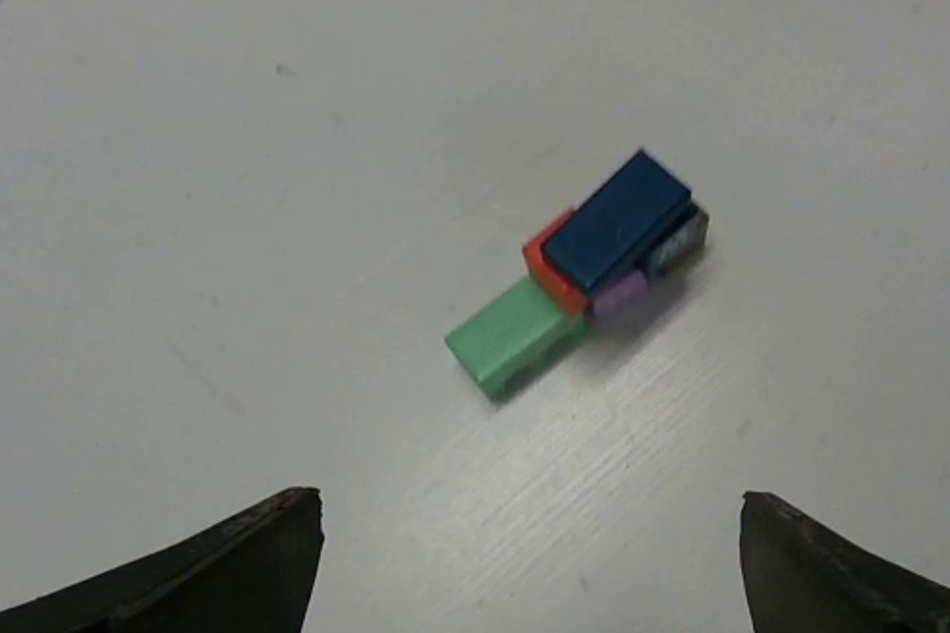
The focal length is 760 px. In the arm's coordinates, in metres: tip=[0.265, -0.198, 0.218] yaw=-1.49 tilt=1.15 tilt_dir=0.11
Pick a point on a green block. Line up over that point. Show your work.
Green block: pixel (518, 332)
Going straight down, the gripper lands at: (575, 574)
Error right in the picture ≈ -0.024 m
Error up in the picture ≈ 0.107 m
Picture right, in the arm's axes = (cos(yaw), sin(yaw)) = (cos(-1.49), sin(-1.49)) = (0.081, -0.997)
Picture up, in the arm's axes = (-sin(yaw), cos(yaw)) = (0.997, 0.081)
Move = error right × picture right + error up × picture up = -0.024 × (0.081, -0.997) + 0.107 × (0.997, 0.081) = (0.105, 0.033) m
Target = tip + move = (0.265, -0.198) + (0.105, 0.033) = (0.370, -0.165) m
Length of the move = √(0.105² + 0.033²) = 0.110 m
Lined up before moving (within 0.02 m)? 0.110 ≥ 0.02, so no
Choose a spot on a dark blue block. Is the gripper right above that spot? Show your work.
Dark blue block: pixel (638, 203)
Going straight down, the gripper lands at: (575, 574)
Error right in the picture ≈ 0.030 m
Error up in the picture ≈ 0.142 m
Picture right, in the arm's axes = (cos(yaw), sin(yaw)) = (cos(-1.49), sin(-1.49)) = (0.081, -0.997)
Picture up, in the arm's axes = (-sin(yaw), cos(yaw)) = (0.997, 0.081)
Move = error right × picture right + error up × picture up = 0.030 × (0.081, -0.997) + 0.142 × (0.997, 0.081) = (0.144, -0.018) m
Target = tip + move = (0.265, -0.198) + (0.144, -0.018) = (0.409, -0.216) m
Length of the move = √(0.144² + (-0.018)²) = 0.145 m
Lined up (within 0.02 m)? 0.145 ≥ 0.02, so no
